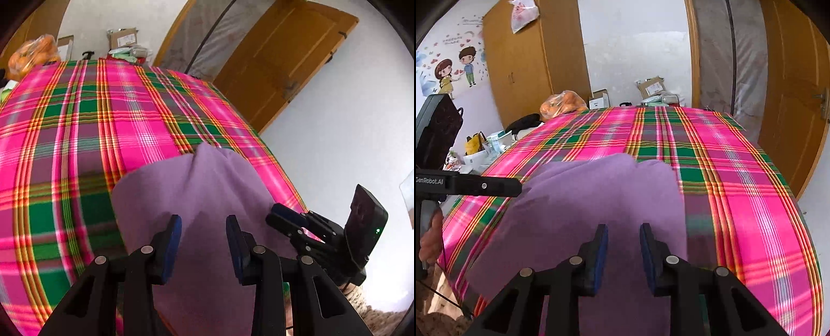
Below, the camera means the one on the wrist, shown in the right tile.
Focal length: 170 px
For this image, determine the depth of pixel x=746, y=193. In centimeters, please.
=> ~20.1 cm.
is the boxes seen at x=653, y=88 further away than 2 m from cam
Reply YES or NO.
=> NO.
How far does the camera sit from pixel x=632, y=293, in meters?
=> ~0.089 m.
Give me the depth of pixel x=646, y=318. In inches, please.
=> ~3.0 in.
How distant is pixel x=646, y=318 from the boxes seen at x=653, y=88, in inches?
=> ~53.7 in.
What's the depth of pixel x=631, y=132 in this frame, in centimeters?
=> ~41.8 cm.
